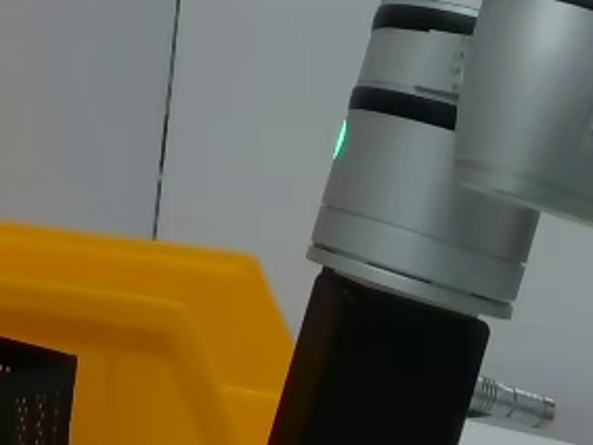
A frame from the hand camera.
> Check whether the spot at [1, 406] lies at a greater depth than the spot at [321, 53].
No
> Camera distance of the spot at [101, 74]? Use a full sentence.
The estimated depth of the spot at [101, 74] from the camera is 81.8 centimetres.
> Which is closer to the camera if you compare the spot at [162, 126] and the spot at [5, 227]? Use a full sentence.
In this photo, of the spot at [162, 126] and the spot at [5, 227], the one closer to the camera is the spot at [5, 227].
> how far is it the spot at [1, 406] to the spot at [556, 294]
Use a full sentence.
The real-world distance between the spot at [1, 406] and the spot at [556, 294] is approximately 56.3 centimetres.
